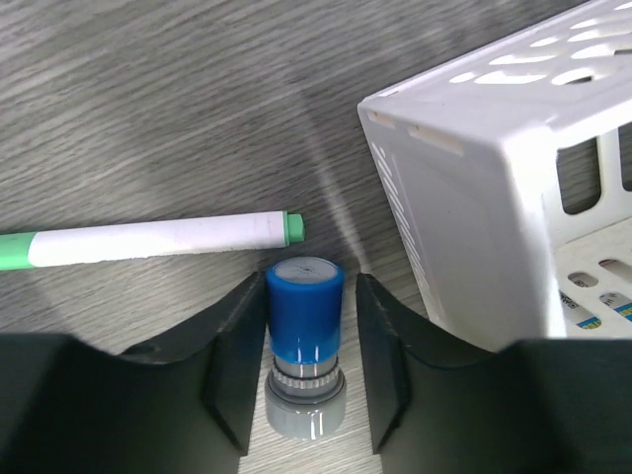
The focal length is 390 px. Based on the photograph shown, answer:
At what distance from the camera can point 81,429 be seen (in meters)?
0.04

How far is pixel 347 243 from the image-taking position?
0.15m

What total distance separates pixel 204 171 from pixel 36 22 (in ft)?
0.21

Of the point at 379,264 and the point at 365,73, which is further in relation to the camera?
the point at 379,264

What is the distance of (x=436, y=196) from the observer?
0.277ft

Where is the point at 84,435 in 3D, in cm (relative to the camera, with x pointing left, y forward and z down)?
(2.3, 3.8, 2.0)

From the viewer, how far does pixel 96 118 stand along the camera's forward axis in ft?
0.41

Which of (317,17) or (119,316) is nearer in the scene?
(317,17)

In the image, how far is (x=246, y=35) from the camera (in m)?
0.12

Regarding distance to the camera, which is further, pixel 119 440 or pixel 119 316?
pixel 119 316

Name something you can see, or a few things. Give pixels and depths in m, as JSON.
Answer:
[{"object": "blue-capped grey stamp", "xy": [304, 335], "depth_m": 0.127}, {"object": "green-tipped pen", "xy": [158, 240], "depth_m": 0.134}, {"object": "white rack basket", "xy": [474, 197], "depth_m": 0.064}]

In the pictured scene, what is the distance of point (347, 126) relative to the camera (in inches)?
5.27

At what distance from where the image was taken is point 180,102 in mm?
126

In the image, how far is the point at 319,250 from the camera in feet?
0.49

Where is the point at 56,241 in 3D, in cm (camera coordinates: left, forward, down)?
(8.9, 13.1, 0.2)

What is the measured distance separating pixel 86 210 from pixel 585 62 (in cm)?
14.8

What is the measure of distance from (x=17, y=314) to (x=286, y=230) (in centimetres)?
11.1

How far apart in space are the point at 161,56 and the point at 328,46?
0.05 m
